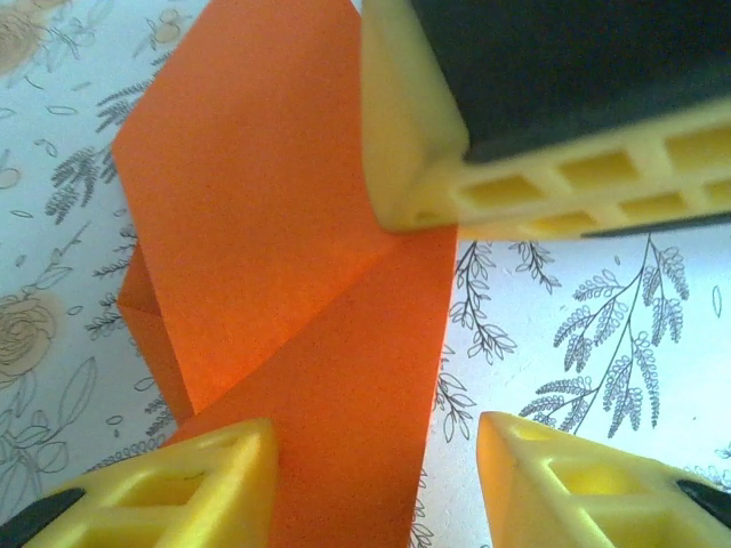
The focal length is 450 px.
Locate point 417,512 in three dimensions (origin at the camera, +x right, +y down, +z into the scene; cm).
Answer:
(1.3, 6.6, 12.3)

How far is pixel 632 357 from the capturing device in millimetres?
138

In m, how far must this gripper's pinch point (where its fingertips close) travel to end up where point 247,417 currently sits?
0.030

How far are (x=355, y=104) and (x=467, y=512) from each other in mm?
111

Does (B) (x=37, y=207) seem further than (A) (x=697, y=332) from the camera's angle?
Yes

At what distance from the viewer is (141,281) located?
146mm

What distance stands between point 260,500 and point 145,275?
93 mm

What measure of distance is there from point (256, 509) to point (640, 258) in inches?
5.61

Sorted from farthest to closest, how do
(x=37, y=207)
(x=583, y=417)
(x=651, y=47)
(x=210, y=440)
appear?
(x=37, y=207)
(x=583, y=417)
(x=210, y=440)
(x=651, y=47)

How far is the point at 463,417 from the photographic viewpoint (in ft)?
0.433

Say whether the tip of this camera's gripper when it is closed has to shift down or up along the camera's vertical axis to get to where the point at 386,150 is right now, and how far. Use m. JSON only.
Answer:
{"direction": "up", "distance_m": 0.051}

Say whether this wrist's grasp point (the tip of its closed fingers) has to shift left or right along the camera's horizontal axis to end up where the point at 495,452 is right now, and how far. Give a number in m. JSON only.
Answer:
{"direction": "right", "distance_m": 0.022}

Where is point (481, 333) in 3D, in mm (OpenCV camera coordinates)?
(36, 19, 142)

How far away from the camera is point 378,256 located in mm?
92

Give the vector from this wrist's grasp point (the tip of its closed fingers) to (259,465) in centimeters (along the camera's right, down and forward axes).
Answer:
(-2.2, 0.1, -1.2)

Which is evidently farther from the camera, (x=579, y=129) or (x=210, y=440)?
(x=210, y=440)

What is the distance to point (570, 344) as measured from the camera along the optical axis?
0.460 feet

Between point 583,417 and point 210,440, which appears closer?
point 210,440

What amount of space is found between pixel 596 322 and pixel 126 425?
0.491 ft

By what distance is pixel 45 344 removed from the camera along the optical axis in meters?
0.142

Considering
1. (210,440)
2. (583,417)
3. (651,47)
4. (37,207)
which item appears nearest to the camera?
(651,47)

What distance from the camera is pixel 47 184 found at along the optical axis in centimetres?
16.5

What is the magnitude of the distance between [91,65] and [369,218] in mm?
171

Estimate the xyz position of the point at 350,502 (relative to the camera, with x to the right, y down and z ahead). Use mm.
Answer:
(-4, 45, 87)

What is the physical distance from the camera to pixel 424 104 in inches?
1.81

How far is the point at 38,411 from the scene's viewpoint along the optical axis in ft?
0.439

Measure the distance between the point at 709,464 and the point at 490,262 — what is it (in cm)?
8.5
